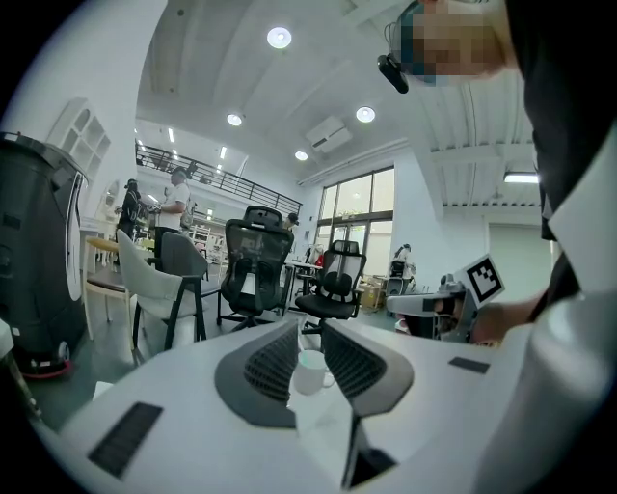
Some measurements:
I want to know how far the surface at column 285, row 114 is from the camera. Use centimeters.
I'd say 390.4 cm.
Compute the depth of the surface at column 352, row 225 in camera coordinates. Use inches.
Roughly 197.2 in from the viewpoint.
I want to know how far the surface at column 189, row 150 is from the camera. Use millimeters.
3969 mm from the camera.
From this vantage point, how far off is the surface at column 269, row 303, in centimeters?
105.5 cm or so.
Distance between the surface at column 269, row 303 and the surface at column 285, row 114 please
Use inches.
About 225.9 in.
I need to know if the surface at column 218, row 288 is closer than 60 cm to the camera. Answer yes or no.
No
